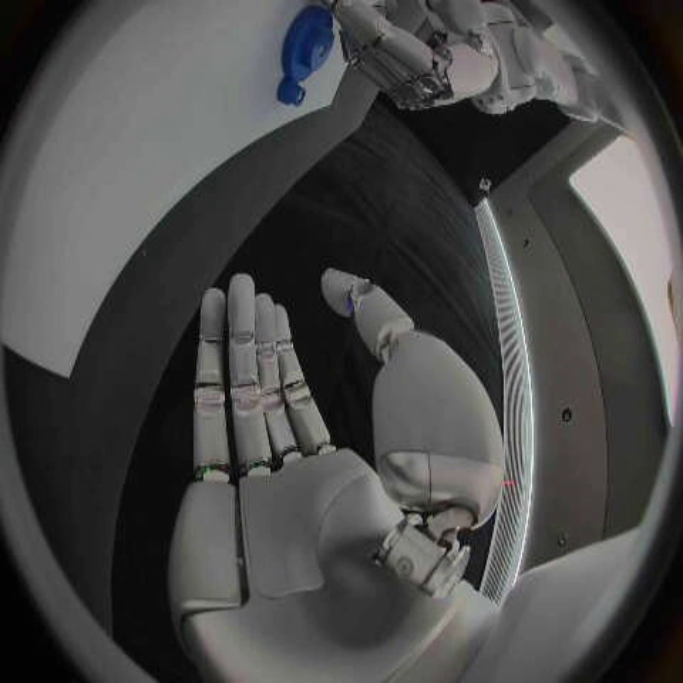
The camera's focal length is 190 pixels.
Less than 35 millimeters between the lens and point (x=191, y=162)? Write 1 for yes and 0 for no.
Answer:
0
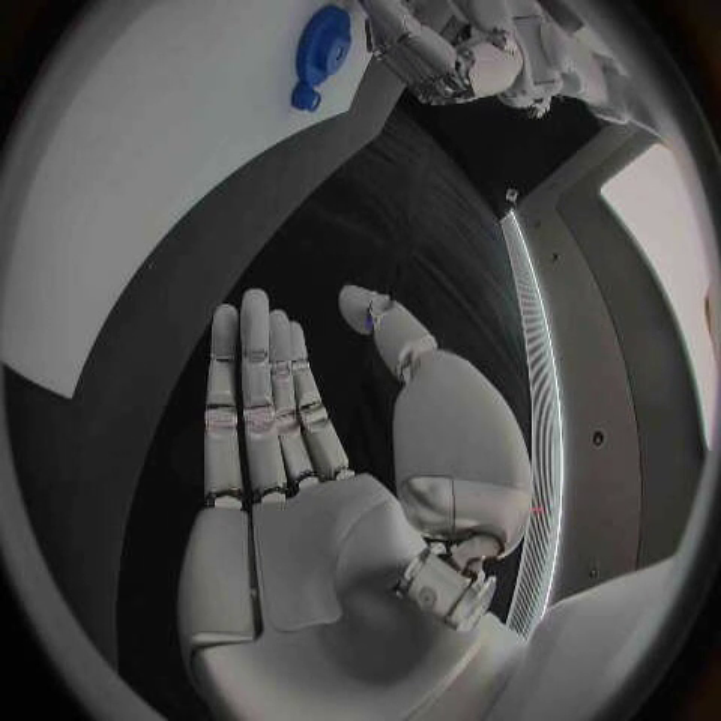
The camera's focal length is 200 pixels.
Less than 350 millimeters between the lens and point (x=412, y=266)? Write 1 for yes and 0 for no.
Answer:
0
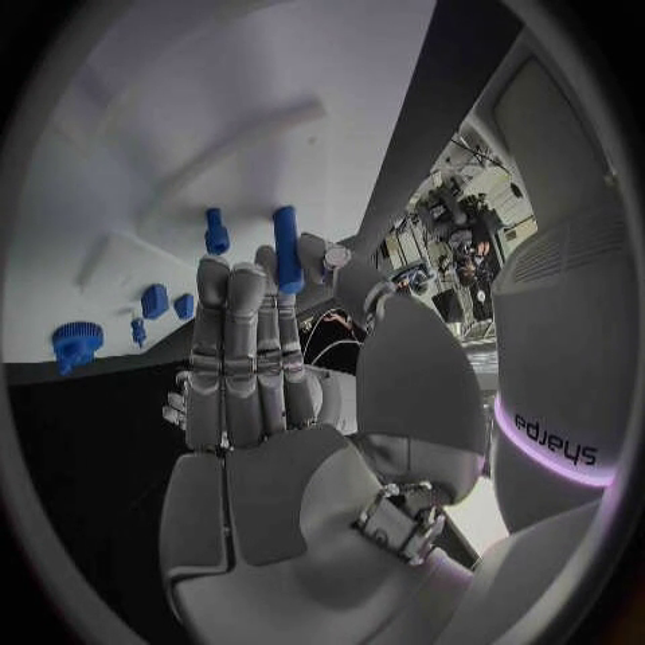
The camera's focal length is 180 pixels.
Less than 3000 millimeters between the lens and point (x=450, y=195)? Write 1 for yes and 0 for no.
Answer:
1
